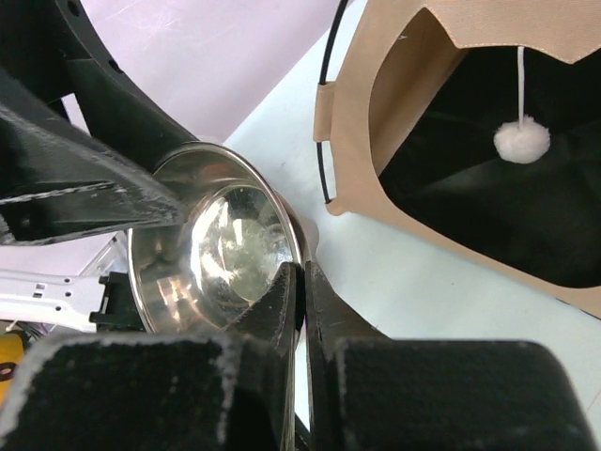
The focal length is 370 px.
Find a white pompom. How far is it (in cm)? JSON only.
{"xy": [522, 145], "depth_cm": 29.6}
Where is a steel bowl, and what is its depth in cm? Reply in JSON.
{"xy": [199, 272], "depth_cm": 21.0}
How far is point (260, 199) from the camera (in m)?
0.187
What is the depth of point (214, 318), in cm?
20.4
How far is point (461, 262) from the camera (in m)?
0.425
